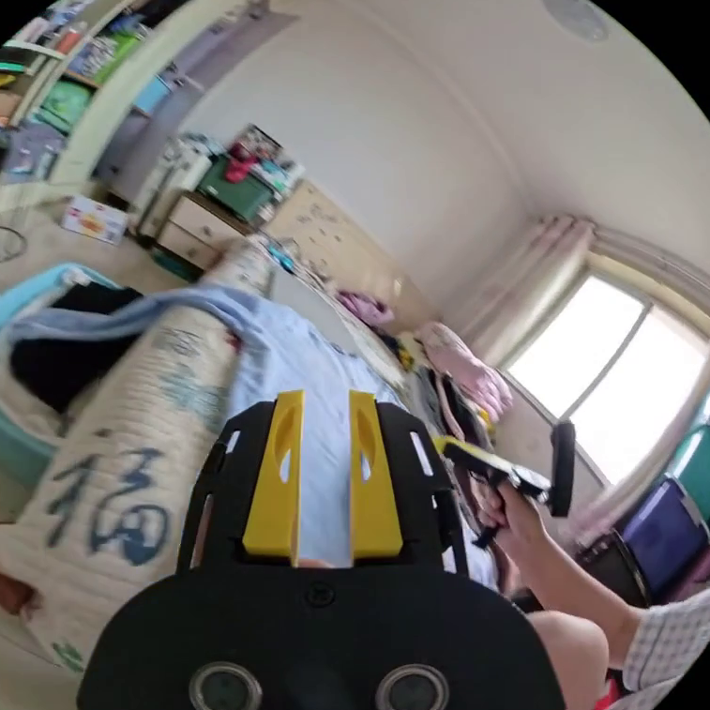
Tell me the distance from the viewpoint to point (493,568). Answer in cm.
44.0 centimetres.
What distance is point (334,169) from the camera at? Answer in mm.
2020 millimetres.
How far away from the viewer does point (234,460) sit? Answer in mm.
77 millimetres.
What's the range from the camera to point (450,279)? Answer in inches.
113.5 inches.
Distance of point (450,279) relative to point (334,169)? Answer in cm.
168.9 centimetres.
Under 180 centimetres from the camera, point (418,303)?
No.
